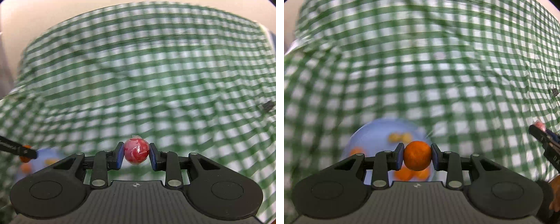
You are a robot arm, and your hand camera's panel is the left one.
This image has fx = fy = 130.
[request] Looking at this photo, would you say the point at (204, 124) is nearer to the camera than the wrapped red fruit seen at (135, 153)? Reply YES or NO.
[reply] NO
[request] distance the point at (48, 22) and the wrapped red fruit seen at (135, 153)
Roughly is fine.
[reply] 930 millimeters
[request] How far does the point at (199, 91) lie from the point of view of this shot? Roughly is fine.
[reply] 461 millimeters
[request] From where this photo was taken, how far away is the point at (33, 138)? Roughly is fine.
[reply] 386 millimeters
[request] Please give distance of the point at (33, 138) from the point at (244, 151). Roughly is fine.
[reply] 714 millimeters
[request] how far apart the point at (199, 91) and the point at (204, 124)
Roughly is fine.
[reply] 168 millimeters
